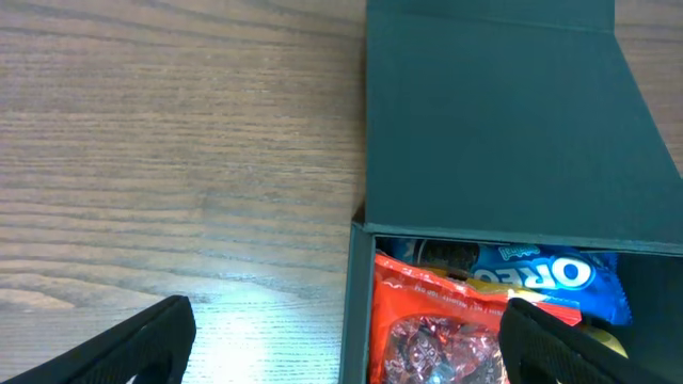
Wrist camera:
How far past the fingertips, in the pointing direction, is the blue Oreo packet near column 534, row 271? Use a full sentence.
The blue Oreo packet near column 534, row 271 is 11.2 cm ahead.
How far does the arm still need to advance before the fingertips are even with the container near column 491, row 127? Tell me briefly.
Around 14.3 cm to go.
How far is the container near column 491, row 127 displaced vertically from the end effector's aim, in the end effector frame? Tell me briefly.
1.3 cm up in the tool frame.
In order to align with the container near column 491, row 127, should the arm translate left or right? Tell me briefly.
Should be right.
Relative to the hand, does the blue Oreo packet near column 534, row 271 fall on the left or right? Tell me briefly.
Confirmed: right.
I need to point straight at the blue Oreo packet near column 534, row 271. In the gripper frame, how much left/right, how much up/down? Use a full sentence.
It's 12.6 cm right and 7.5 cm down in the gripper's frame.
